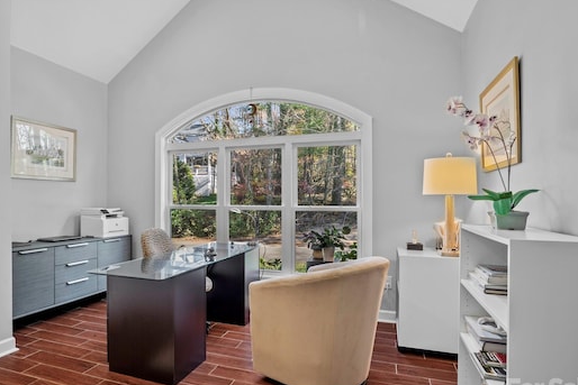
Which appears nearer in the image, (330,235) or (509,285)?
(509,285)

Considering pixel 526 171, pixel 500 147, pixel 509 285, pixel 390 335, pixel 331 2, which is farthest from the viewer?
pixel 331 2

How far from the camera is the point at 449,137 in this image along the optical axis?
3.46 m

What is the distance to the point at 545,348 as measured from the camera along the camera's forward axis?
1.21 metres

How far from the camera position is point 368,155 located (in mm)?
3676

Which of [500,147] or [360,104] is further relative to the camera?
[360,104]

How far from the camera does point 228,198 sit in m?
4.31

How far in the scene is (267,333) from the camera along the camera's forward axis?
2199 mm

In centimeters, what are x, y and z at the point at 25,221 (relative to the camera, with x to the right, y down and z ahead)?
(-275, 30, 354)

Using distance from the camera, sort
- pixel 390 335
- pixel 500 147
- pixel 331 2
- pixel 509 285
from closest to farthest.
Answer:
pixel 509 285 < pixel 500 147 < pixel 390 335 < pixel 331 2

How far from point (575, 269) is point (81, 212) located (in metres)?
4.48

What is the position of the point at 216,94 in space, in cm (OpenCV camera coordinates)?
(-86, -114, 420)

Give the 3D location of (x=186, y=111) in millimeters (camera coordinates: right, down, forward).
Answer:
(-1248, -972, 4293)

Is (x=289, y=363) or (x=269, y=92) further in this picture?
(x=269, y=92)

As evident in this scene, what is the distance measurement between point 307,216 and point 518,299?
2.84m

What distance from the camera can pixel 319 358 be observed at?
205cm

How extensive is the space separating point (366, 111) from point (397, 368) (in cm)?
235

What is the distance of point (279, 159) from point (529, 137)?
2.51 metres

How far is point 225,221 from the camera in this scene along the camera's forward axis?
4.29m

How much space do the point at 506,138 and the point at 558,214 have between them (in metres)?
0.71

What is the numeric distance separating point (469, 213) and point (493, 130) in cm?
103

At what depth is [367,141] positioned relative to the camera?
3684mm

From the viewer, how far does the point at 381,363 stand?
2.65m
